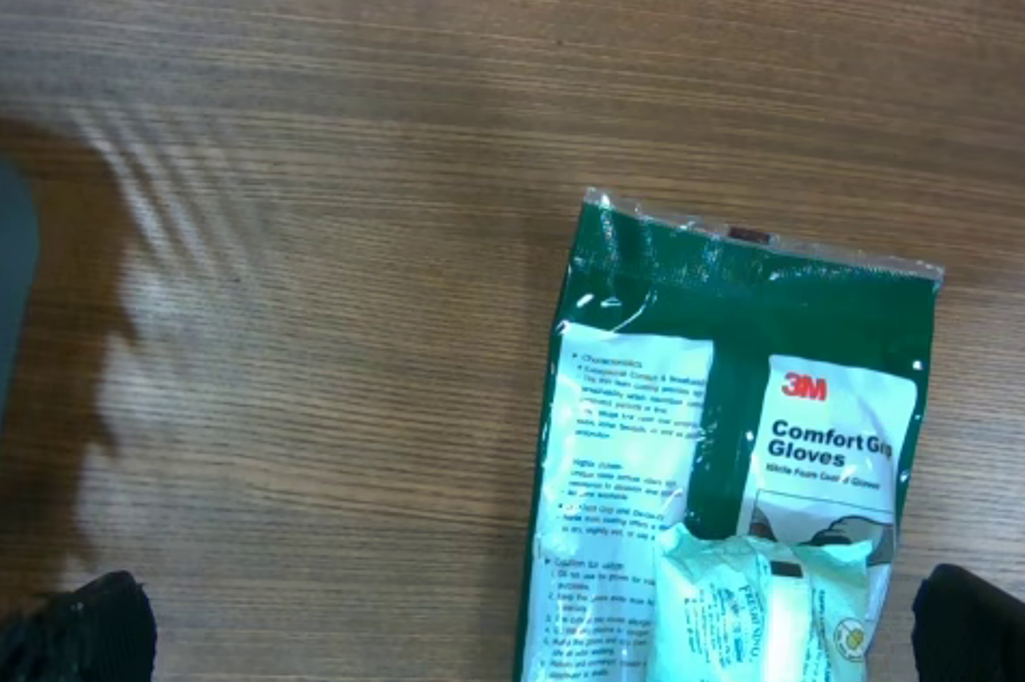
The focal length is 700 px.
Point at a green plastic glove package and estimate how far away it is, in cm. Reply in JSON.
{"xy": [743, 338], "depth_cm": 23.5}
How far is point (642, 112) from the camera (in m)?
0.255
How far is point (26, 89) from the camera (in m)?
0.230
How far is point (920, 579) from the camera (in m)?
0.256
